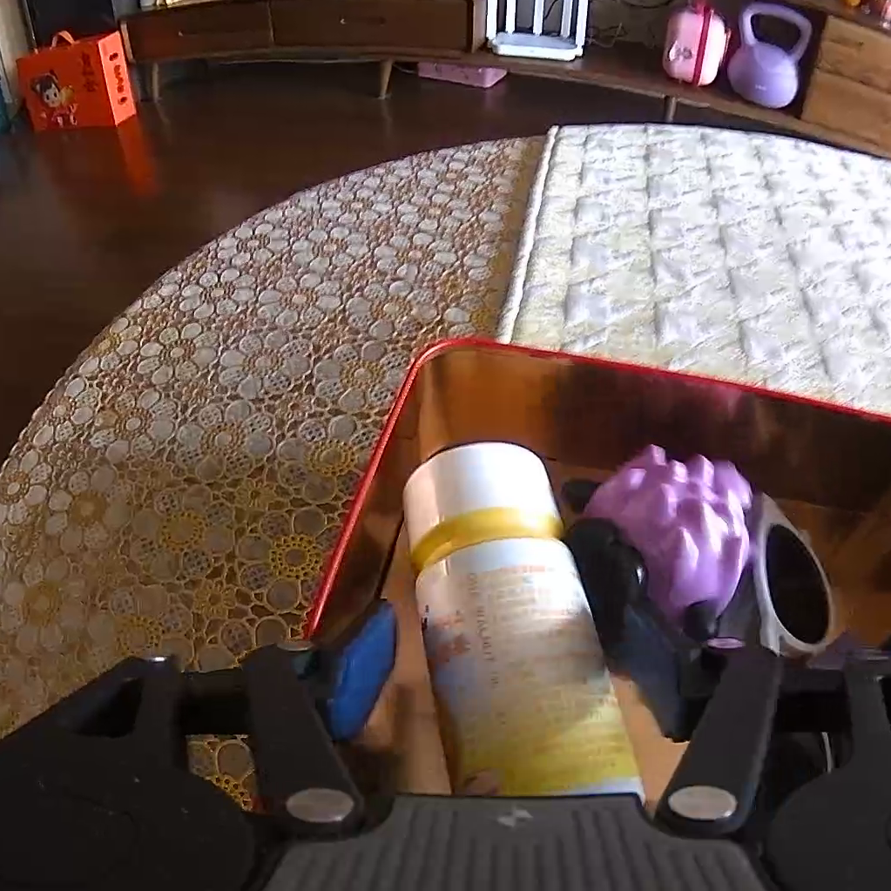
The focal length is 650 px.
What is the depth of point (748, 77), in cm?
131.0
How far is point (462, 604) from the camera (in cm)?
13.4
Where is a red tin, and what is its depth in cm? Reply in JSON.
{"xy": [380, 504], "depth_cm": 17.0}
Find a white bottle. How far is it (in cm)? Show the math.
Location: (519, 617)
Endpoints: (426, 653), (590, 612)
Apparent span = sqrt((590 - 426)^2 + (653 - 612)^2) = 169 px
Physical span ≈ 3.6 cm
Distance from the camera = focal length * physical span / apparent span = 650 * 3.6 / 169 = 13.8 cm
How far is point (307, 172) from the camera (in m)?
1.339
